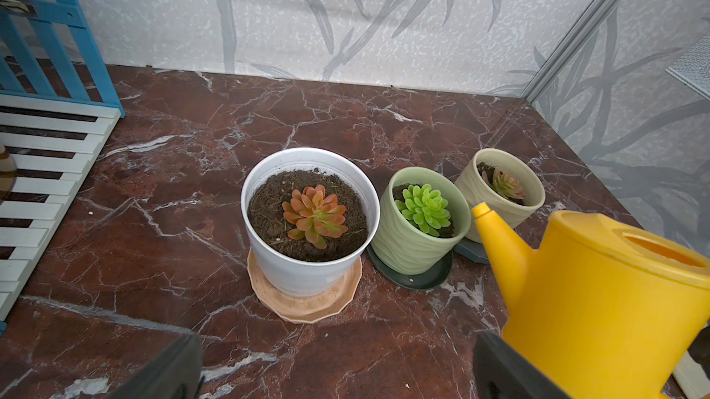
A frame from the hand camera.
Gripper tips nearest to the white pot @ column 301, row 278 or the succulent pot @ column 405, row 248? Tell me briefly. the white pot
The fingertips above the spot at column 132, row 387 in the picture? Yes.
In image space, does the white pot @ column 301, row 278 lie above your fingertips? Yes.
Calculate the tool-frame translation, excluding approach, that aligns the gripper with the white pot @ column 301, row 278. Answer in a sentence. Aligning the claw with the white pot @ column 301, row 278 in the gripper's own frame takes 0.028 m left and 0.085 m down.
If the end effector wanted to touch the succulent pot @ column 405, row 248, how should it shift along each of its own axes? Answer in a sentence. The gripper should go 0.082 m right, 0.117 m down and 0.199 m forward.
